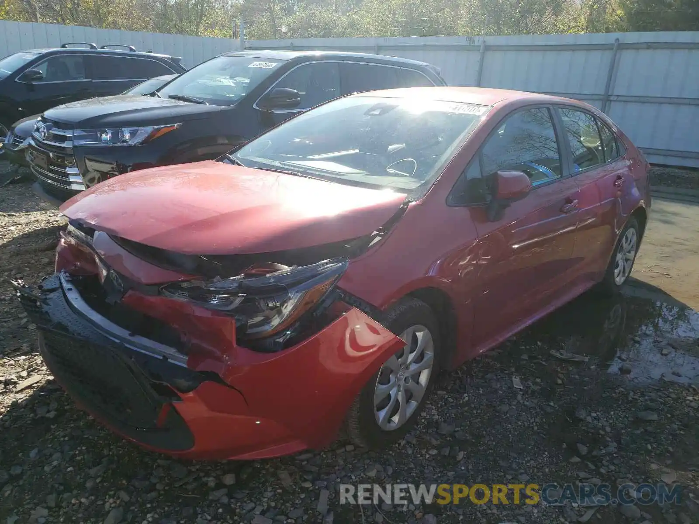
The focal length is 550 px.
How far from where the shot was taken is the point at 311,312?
2109 mm

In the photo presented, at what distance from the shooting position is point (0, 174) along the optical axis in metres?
8.26

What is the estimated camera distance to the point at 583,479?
261cm

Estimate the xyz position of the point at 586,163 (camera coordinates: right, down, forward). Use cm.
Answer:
(176, -73, 407)

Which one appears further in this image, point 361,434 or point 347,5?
point 347,5

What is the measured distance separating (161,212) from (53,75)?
844 cm

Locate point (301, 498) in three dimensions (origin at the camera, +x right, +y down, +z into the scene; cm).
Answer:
(-21, 101, 236)

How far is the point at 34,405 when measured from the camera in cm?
279

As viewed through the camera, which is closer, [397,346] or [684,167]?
[397,346]

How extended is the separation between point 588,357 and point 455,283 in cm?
164

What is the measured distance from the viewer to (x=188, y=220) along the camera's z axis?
85.0 inches

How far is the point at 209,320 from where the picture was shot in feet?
6.49

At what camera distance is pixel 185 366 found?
197cm

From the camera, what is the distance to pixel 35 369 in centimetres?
307

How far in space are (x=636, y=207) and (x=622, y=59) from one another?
855cm

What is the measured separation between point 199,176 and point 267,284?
43.6 inches

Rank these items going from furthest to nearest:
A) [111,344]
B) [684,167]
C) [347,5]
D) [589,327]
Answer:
[347,5] > [684,167] > [589,327] > [111,344]

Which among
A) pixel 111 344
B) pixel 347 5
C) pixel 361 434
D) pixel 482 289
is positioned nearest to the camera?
pixel 111 344

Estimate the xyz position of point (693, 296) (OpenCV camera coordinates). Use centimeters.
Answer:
(313, 32, 500)

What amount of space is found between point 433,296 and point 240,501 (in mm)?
1278

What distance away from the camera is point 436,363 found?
2877mm

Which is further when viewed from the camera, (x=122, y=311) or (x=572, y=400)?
(x=572, y=400)

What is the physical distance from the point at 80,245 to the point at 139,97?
3.69 meters
